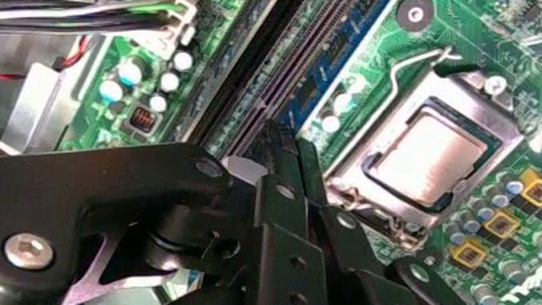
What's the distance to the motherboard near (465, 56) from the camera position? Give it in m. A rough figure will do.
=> Roughly 0.18 meters.
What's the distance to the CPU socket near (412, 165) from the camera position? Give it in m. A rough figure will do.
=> Roughly 0.19 meters.
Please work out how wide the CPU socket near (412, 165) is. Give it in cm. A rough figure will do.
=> Maybe 6 centimeters.
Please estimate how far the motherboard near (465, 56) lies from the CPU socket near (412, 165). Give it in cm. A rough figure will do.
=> 4 centimeters
